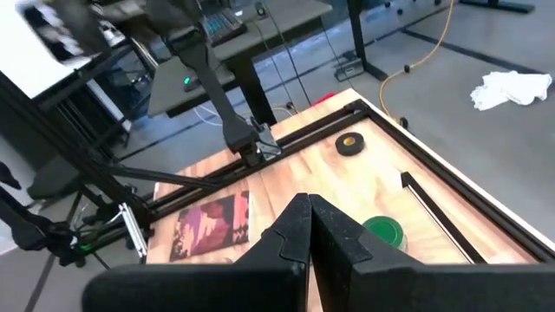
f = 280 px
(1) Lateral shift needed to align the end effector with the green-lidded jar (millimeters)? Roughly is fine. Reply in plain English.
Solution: The left-right offset of the green-lidded jar with respect to the end effector is 94 millimeters right.
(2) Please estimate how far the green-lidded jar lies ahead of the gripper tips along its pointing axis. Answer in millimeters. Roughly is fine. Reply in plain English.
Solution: Projected onto the approach axis, the distance from the fingertips to the green-lidded jar comes to 156 millimeters.
